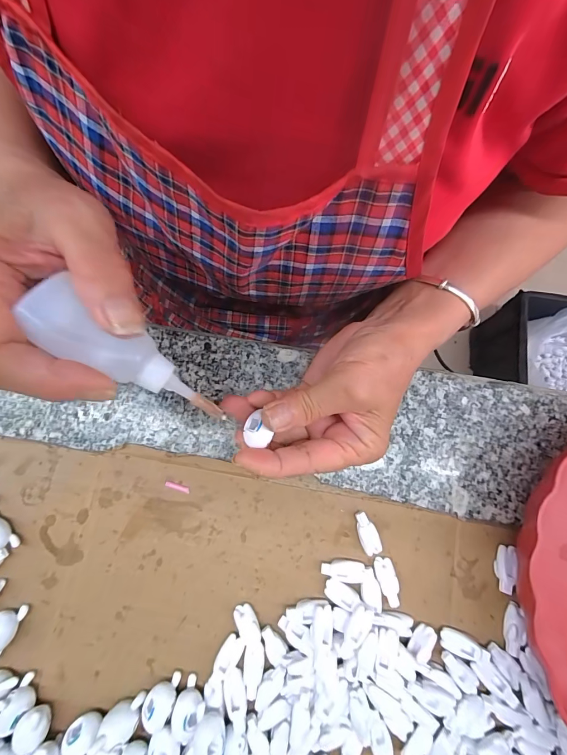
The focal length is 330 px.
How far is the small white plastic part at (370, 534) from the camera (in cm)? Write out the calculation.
Edges: (361, 511), (375, 556)
Physical size ≈ 3.3 cm
Apparent size = sqrt((375 - 361)^2 + (556 - 511)^2) = 47 px
Depth = focal length * physical size / apparent size = 330 * 3.3 / 47 = 23.2 cm
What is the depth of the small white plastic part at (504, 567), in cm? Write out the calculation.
Edges: (508, 545), (506, 595)
Physical size ≈ 3.4 cm
Apparent size = sqrt((508 - 506)^2 + (595 - 545)^2) = 50 px
Depth = focal length * physical size / apparent size = 330 * 3.4 / 50 = 22.4 cm
